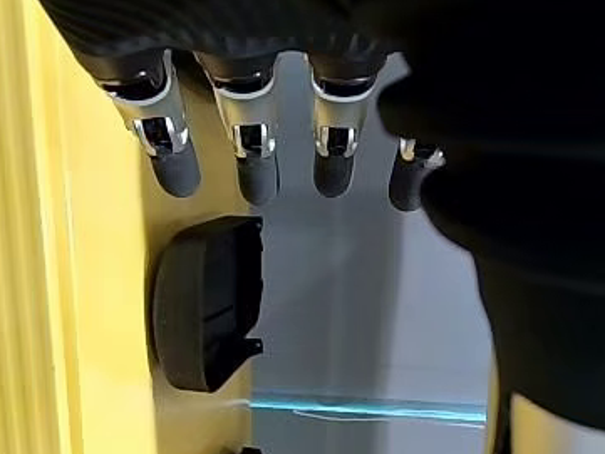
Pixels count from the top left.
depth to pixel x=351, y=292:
35.0 inches
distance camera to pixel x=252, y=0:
3.3 inches
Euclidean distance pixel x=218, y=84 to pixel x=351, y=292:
29.9 inches
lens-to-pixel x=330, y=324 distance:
35.3 inches
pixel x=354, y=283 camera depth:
35.0 inches
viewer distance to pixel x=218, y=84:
6.1 inches
